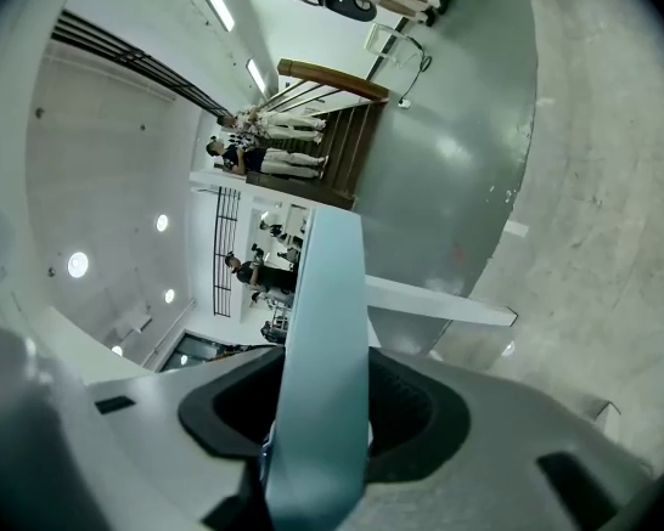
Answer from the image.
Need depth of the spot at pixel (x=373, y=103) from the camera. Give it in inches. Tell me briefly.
In this image, the depth of the spot at pixel (x=373, y=103) is roughly 64.6 in.
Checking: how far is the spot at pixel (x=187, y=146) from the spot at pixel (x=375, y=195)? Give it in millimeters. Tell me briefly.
Straight-line distance, the spot at pixel (x=187, y=146) to the spot at pixel (x=375, y=195): 6672 mm.
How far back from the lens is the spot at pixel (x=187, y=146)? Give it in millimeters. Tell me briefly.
The spot at pixel (x=187, y=146) sits 4295 mm from the camera.
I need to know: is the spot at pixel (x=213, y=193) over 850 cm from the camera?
No
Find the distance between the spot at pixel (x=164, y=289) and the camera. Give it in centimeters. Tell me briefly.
From where the picture was taken, the spot at pixel (x=164, y=289) is about 539.2 cm away.
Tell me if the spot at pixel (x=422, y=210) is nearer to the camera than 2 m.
Yes
